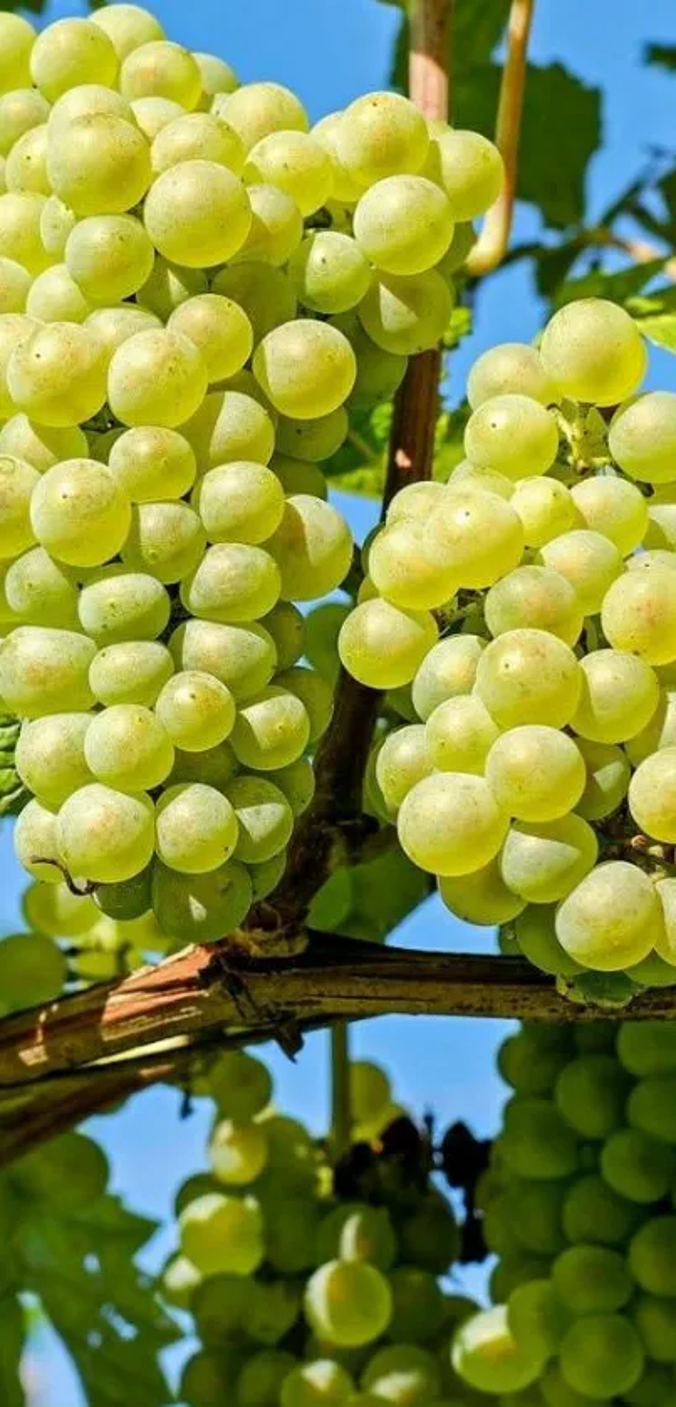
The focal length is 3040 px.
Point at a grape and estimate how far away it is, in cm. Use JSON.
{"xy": [452, 824], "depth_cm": 41.9}
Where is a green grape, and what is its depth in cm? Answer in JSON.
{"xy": [609, 918], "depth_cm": 41.3}
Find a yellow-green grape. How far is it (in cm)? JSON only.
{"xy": [594, 351], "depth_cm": 44.9}
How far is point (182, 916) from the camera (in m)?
0.436
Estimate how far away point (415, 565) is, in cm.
43.7
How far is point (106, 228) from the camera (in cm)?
45.5
